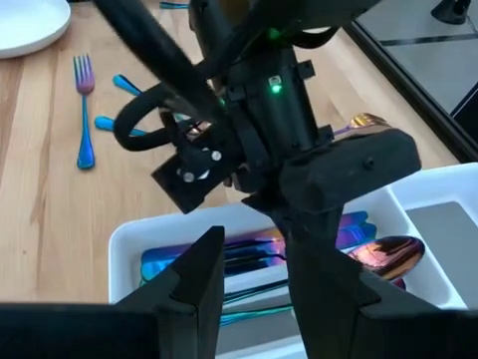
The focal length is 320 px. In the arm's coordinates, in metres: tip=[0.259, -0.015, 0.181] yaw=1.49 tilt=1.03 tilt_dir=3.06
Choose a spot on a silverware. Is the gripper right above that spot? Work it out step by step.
Silverware: pixel (85, 76)
Going straight down, the gripper lands at: (238, 351)
Gap right in the image ≈ -0.212 m
Gap up in the image ≈ 0.351 m
Image right, in the arm's axes = (cos(yaw), sin(yaw)) = (cos(1.49), sin(1.49)) = (0.081, 0.997)
Image up, in the arm's axes = (-sin(yaw), cos(yaw)) = (-0.997, 0.081)
Move = gap right × image right + gap up × image up = -0.212 × (0.081, 0.997) + 0.351 × (-0.997, 0.081) = (-0.367, -0.183) m
Goal = tip + move = (0.259, -0.015) + (-0.367, -0.183) = (-0.108, -0.198) m
Distance to move = √((-0.367)² + (-0.183)²) = 0.410 m
Lined up (within 0.02 m)? 0.410 ≥ 0.02, so no
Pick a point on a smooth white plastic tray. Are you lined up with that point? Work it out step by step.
Smooth white plastic tray: pixel (472, 185)
Going straight down, the gripper lands at: (238, 351)
Gap right in the image ≈ 0.253 m
Gap up in the image ≈ 0.155 m
Image right, in the arm's axes = (cos(yaw), sin(yaw)) = (cos(1.49), sin(1.49)) = (0.081, 0.997)
Image up, in the arm's axes = (-sin(yaw), cos(yaw)) = (-0.997, 0.081)
Move = gap right × image right + gap up × image up = 0.253 × (0.081, 0.997) + 0.155 × (-0.997, 0.081) = (-0.134, 0.265) m
Goal = tip + move = (0.259, -0.015) + (-0.134, 0.265) = (0.125, 0.250) m
Distance to move = √((-0.134)² + 0.265²) = 0.297 m
Lined up (within 0.02 m)? 0.297 ≥ 0.02, so no
